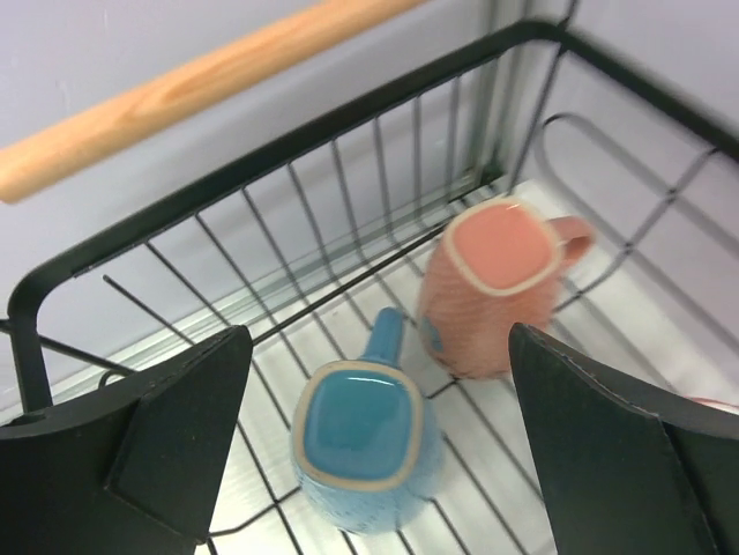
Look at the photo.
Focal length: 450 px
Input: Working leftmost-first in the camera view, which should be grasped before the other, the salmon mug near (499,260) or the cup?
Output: the cup
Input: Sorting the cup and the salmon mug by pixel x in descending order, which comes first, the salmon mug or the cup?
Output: the salmon mug
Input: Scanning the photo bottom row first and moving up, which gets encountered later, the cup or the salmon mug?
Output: the salmon mug
